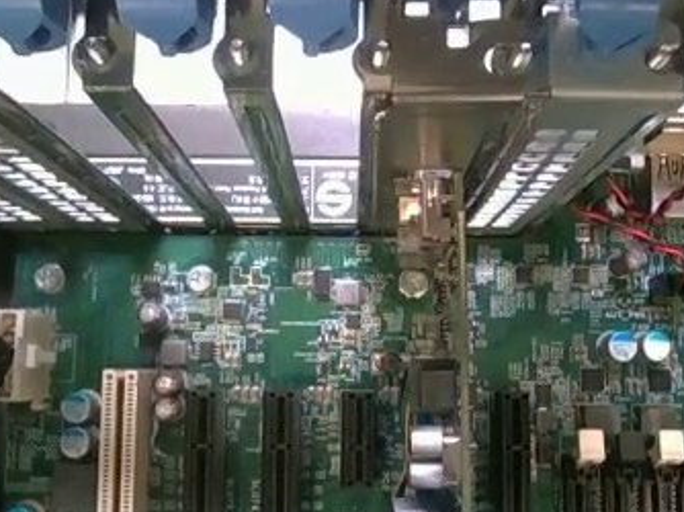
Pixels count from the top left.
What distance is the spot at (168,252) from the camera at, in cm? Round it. 23 centimeters.
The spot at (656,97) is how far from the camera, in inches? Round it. 5 inches.
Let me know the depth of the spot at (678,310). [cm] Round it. 22 centimeters.
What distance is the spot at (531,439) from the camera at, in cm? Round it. 22 centimeters.
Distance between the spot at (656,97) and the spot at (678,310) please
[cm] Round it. 12 centimeters.
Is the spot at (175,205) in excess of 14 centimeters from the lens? Yes.
